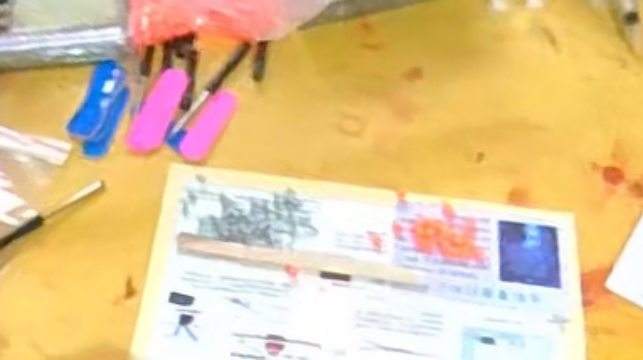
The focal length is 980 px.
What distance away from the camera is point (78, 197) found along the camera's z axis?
1.581 feet

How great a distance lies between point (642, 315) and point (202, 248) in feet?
0.697

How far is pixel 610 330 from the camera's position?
46.9 centimetres

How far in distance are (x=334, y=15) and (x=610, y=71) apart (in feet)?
0.519

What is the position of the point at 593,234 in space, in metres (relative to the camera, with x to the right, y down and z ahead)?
(0.136, 0.028, 0.499)

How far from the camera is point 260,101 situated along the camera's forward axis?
52.1cm

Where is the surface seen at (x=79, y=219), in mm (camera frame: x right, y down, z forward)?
(-119, 19, 475)

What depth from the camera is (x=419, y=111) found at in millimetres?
533

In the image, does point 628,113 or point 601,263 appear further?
point 628,113

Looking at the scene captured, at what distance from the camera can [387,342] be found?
45.1cm

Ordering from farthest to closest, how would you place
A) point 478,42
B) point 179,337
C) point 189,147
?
point 478,42
point 189,147
point 179,337

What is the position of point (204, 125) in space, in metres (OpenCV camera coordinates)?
(-0.061, -0.029, 0.510)

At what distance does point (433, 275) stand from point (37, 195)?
0.654 feet

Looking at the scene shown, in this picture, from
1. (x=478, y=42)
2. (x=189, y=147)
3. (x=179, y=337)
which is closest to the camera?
(x=179, y=337)

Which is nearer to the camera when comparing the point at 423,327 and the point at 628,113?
the point at 423,327

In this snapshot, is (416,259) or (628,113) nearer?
(416,259)

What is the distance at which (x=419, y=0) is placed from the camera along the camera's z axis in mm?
577

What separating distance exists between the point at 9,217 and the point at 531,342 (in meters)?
0.256

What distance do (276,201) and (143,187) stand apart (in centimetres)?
6.8

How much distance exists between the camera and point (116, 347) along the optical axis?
1.451ft

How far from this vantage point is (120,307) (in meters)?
0.451

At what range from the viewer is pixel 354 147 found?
0.513 m

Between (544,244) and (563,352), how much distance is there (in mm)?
59
